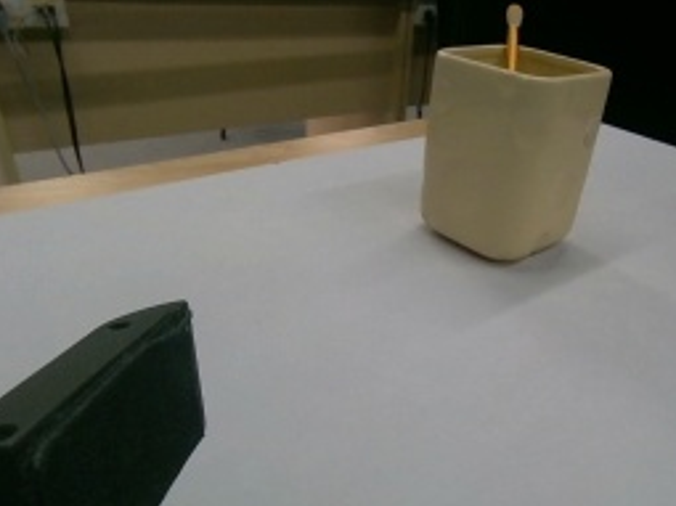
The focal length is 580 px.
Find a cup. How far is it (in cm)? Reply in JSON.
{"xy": [515, 120], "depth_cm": 30.4}
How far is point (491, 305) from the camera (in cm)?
31.8
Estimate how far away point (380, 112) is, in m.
2.01
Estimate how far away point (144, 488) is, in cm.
7.6
